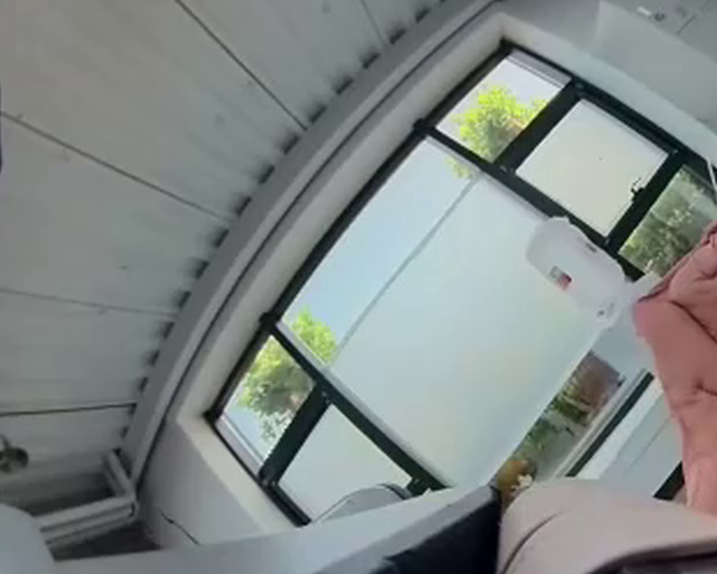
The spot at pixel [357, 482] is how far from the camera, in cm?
219.0 centimetres.
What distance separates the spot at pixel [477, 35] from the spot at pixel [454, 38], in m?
0.175 metres.
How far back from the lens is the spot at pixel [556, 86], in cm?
209.1 centimetres.
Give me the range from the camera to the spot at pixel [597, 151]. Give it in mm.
1834 millimetres.
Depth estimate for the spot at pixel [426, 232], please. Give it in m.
2.282 metres.
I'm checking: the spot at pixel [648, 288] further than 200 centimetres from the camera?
No.
